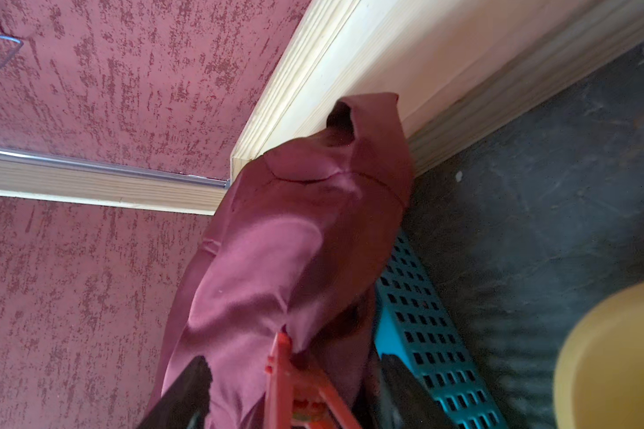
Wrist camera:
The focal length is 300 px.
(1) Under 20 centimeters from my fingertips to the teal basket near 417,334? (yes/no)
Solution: Yes.
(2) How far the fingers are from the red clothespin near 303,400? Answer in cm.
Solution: 1.6 centimeters.
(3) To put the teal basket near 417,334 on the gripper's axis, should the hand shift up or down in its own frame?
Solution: Down.
